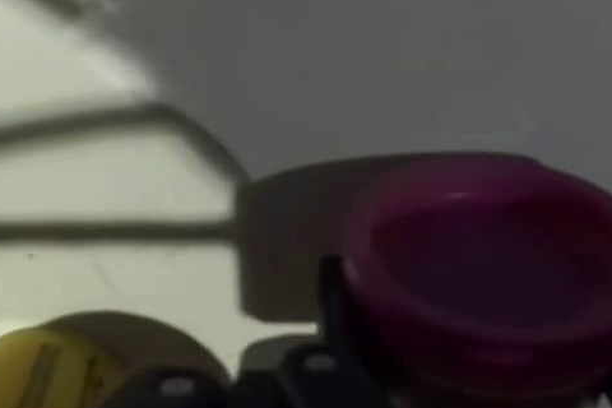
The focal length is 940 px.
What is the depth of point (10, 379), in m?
0.172
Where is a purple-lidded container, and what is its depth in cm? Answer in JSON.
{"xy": [497, 254], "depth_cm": 16.0}
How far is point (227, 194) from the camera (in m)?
0.176
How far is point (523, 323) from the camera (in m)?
0.148
